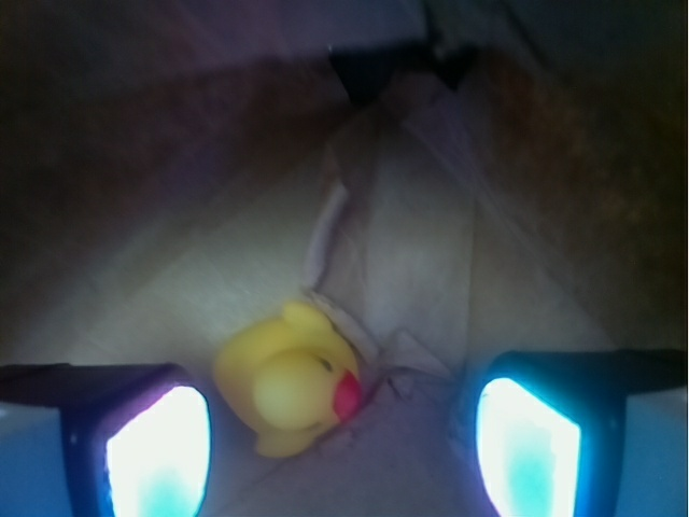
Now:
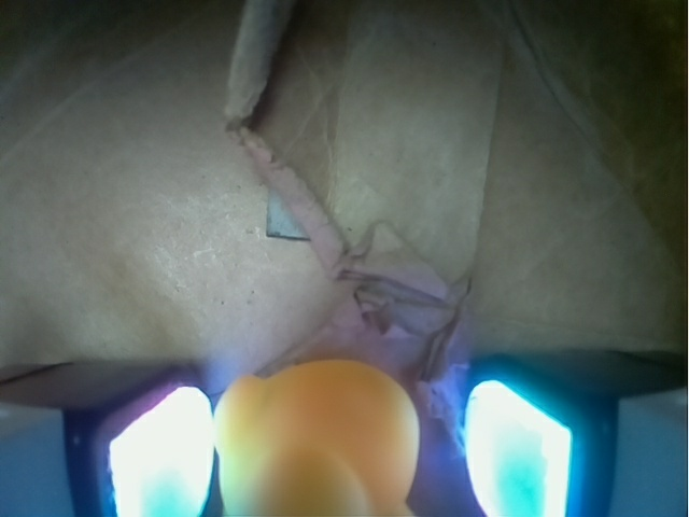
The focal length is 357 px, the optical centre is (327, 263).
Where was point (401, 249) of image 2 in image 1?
[416, 347]
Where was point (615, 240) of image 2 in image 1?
[563, 328]
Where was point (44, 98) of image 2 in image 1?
[162, 259]
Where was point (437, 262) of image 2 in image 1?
[442, 354]
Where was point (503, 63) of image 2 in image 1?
[475, 215]
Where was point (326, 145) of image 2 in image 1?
[361, 282]
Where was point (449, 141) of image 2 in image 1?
[442, 272]
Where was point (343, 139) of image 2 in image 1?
[372, 277]
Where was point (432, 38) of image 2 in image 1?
[425, 202]
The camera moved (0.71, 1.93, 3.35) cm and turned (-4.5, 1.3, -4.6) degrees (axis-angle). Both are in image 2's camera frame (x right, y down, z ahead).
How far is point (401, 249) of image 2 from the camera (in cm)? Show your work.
Same point in image 1: (416, 347)
Lens distortion: small
Corrected for the turn = (416, 347) rotated by (4.5, -1.3, 4.6) degrees = (400, 324)
Disparity in y = 324 - 249 = 75 px
Pixels from centre = 324 - 263 = 61 px
Depth = (focal length * move down - pixels from centre * move ahead) / disparity = (357 * 1.93 - 61 * 3.35) / 75 = (689.01 - 204.35) / 75 = 484.66 / 75 = 6.5 cm
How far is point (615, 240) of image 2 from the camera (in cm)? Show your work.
Same point in image 1: (563, 328)
Lens distortion: too large to triangulate
Estimated depth ~ 6.3 cm
